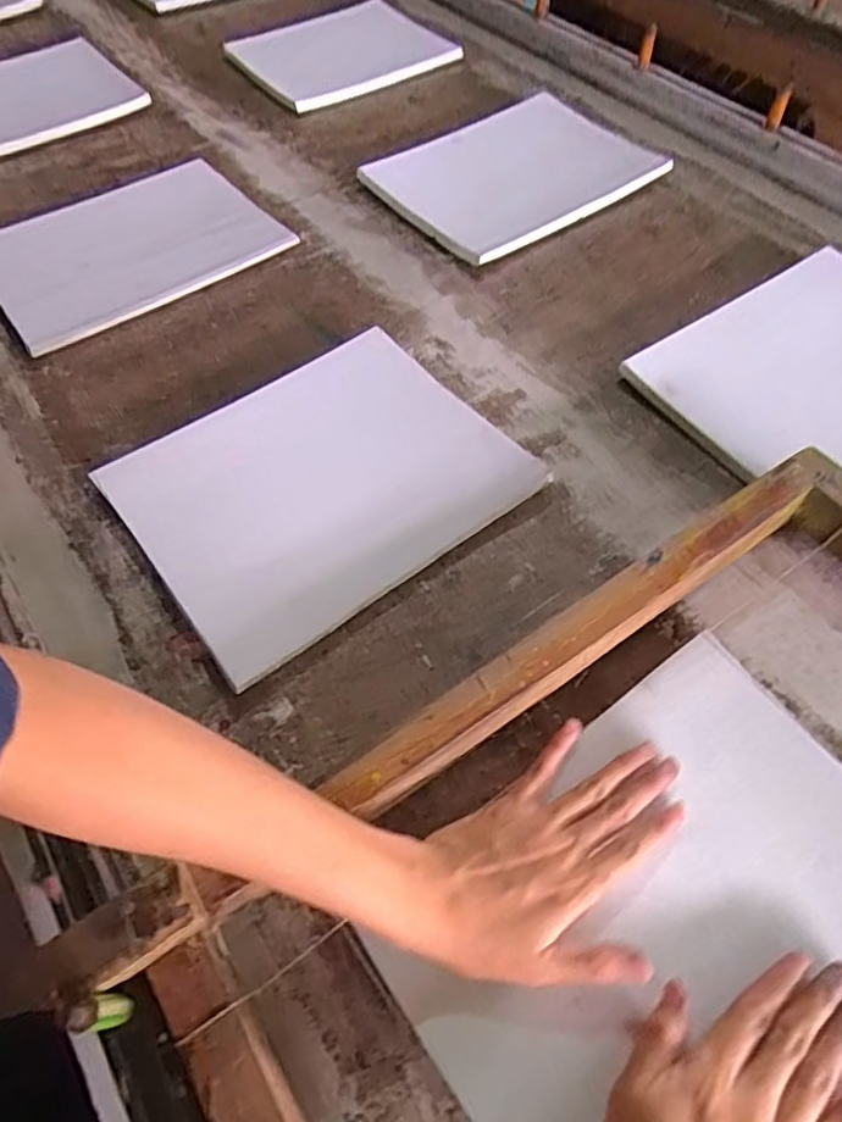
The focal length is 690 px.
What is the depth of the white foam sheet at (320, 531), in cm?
52.2
